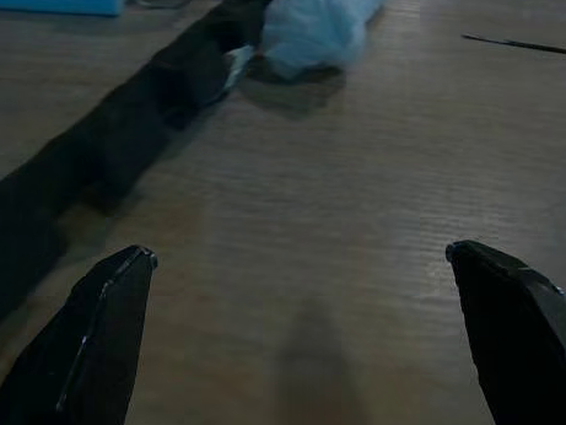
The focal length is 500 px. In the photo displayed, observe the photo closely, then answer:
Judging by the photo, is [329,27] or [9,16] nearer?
[329,27]

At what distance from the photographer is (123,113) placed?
0.593 ft

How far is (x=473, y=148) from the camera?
0.222 metres

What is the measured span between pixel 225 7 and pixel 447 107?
126mm

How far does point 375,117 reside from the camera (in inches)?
9.24

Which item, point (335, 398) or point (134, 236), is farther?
point (134, 236)

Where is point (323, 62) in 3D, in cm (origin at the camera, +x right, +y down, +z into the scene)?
(2.0, -7.5, 25.0)

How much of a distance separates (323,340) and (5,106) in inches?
7.14

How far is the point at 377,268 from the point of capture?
17.0 cm

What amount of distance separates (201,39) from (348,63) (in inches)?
2.94

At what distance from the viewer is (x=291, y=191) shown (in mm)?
195

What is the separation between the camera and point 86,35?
0.918 ft

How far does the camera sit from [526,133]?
233 millimetres

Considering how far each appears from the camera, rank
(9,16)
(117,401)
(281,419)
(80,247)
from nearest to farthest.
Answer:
1. (117,401)
2. (281,419)
3. (80,247)
4. (9,16)

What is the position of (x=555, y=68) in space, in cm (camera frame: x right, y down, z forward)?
(15.1, -8.0, 27.9)

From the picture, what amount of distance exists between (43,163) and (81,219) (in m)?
0.025

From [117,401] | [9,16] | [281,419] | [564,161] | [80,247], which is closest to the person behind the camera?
[117,401]

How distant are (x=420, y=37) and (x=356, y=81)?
6.9 cm

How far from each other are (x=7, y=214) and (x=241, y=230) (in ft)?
0.244

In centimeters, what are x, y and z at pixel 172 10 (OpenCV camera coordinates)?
(-6.8, -12.5, 30.6)

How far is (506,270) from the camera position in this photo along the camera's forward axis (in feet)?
0.286

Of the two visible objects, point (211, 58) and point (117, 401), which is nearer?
point (117, 401)

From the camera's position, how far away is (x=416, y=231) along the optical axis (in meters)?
0.184
